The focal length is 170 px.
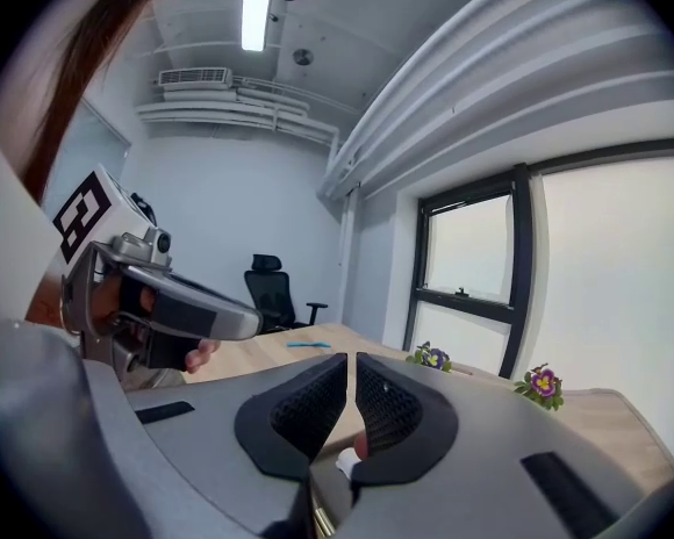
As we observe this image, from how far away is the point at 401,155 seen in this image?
3.948 ft

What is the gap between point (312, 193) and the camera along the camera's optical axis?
216.1 centimetres

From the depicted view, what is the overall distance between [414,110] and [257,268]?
1.755 metres

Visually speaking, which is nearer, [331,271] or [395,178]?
[395,178]

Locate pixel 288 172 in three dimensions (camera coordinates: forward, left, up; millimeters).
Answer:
(2058, 631, 1245)

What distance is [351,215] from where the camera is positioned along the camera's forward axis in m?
1.915

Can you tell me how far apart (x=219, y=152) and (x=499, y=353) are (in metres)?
3.363

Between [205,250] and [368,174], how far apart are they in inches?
79.63

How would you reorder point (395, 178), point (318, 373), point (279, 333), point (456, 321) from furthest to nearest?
point (395, 178) > point (456, 321) > point (279, 333) > point (318, 373)

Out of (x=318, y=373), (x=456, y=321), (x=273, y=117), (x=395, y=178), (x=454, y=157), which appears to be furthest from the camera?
(x=273, y=117)

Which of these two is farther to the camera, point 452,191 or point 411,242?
point 411,242

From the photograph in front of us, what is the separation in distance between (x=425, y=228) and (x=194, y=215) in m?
2.540

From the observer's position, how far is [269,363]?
0.503m

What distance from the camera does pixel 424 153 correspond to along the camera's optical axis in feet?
3.558

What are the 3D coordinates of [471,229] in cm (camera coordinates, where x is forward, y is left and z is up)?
(104.5, -96.0, 28.9)

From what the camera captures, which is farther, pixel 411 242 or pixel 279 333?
pixel 411 242

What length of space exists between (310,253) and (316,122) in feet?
5.234

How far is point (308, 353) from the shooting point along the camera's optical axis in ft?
1.974

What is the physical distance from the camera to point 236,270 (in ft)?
6.355

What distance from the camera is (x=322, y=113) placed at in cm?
188.3

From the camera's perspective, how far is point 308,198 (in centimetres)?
215.1

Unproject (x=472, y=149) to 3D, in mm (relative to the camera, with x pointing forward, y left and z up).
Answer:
(715, -761, 690)

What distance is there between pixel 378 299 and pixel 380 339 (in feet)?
1.208
